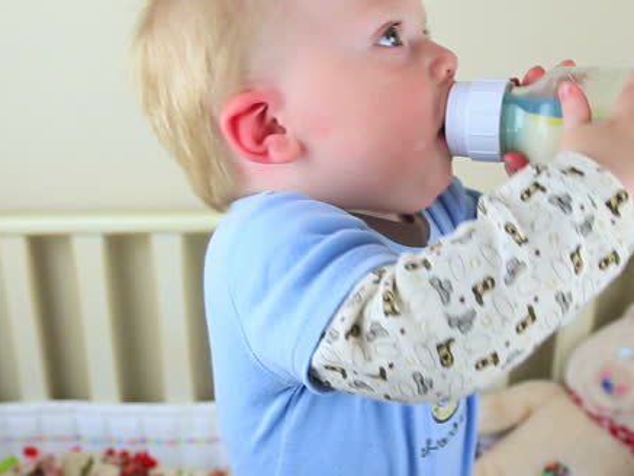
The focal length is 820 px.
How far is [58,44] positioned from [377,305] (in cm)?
101

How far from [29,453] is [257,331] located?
1037 millimetres

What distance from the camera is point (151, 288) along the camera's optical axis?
1.38 m

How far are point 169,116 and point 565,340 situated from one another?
87cm

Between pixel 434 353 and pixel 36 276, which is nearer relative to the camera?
pixel 434 353

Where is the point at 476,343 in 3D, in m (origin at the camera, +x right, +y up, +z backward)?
(0.08, -0.05, -0.41)

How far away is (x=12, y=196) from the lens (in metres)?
1.33

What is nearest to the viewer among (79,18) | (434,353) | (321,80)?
(434,353)

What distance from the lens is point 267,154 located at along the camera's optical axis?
0.55 metres

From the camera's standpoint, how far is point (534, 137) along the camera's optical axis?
1.67ft

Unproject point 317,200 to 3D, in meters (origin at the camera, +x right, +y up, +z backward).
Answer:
(0.00, 0.02, -0.53)

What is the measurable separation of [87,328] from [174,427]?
219 millimetres

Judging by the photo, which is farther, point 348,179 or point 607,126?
point 348,179

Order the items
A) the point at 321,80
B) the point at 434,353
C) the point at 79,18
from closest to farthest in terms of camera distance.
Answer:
the point at 434,353, the point at 321,80, the point at 79,18

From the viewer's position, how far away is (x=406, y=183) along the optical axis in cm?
55

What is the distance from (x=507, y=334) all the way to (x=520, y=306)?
2 cm

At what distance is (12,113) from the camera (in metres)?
1.29

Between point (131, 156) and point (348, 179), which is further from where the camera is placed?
point (131, 156)

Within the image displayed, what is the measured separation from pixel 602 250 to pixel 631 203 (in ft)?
0.10

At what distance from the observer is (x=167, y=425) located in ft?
4.44

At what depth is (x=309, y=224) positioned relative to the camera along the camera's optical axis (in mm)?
473

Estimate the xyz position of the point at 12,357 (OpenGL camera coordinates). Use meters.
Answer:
(-0.55, -0.21, -1.44)

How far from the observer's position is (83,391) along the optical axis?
4.79ft
